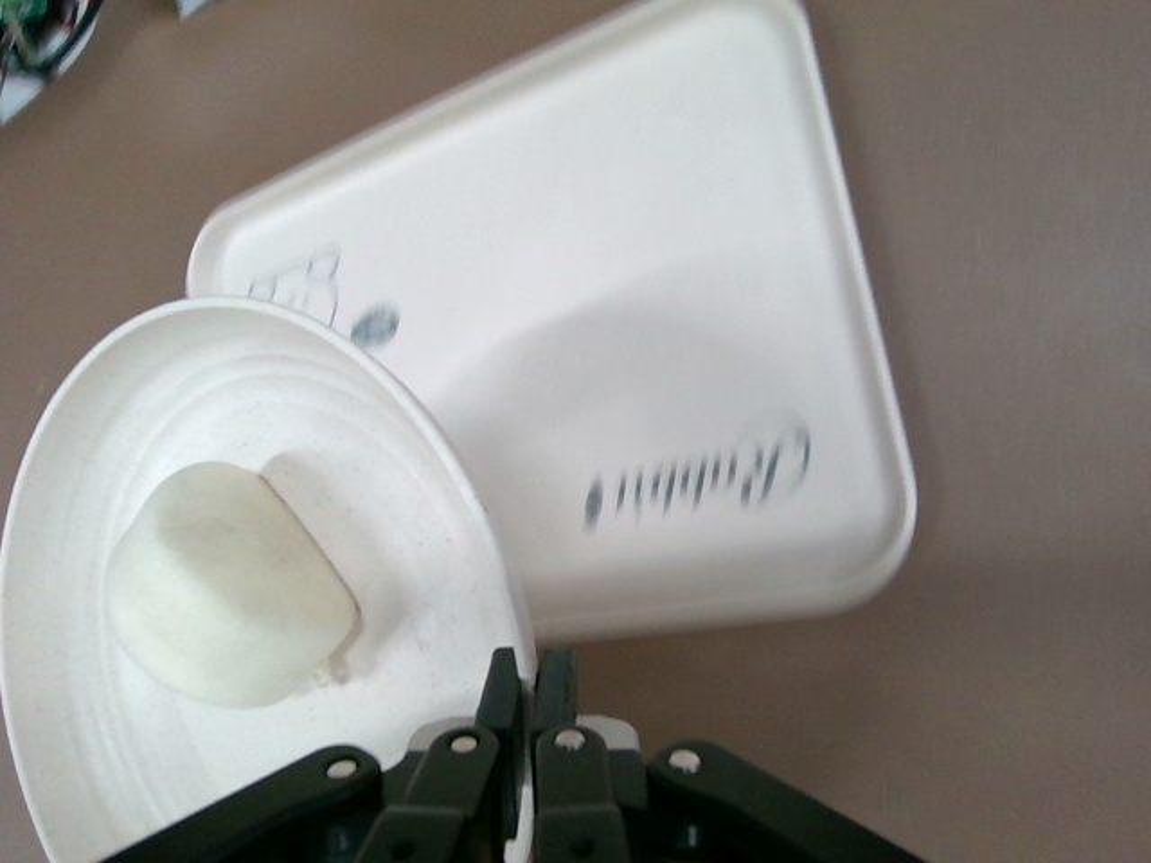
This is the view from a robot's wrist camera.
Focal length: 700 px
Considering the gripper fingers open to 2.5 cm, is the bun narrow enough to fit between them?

No.

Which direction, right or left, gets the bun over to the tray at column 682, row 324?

right

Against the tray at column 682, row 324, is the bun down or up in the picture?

down

